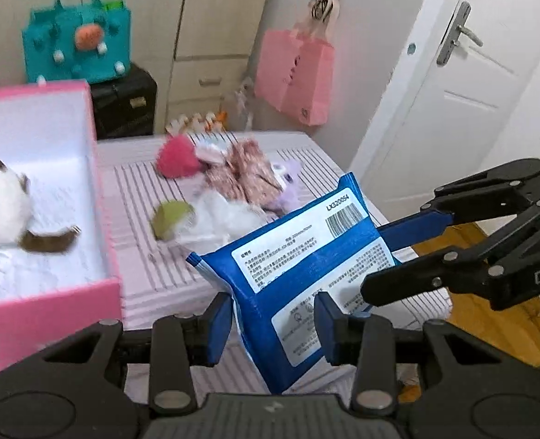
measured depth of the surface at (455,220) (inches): 8.1
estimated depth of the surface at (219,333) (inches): 4.7
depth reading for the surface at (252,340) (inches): 6.1
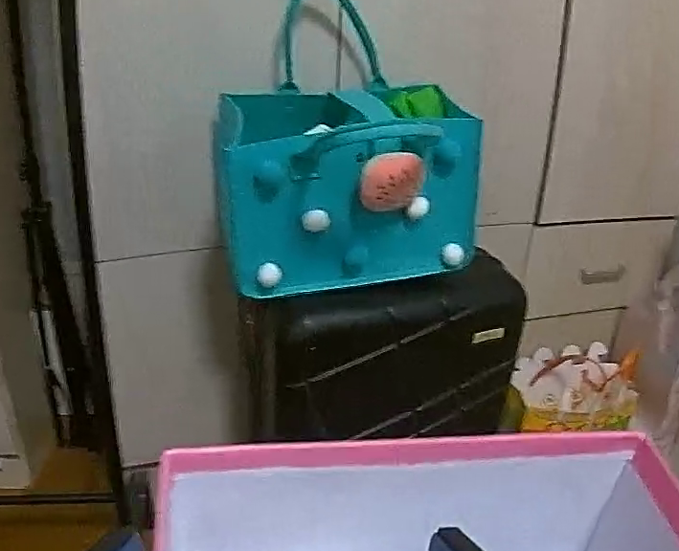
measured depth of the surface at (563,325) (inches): 50.3
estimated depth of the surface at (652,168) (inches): 46.0
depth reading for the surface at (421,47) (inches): 36.7
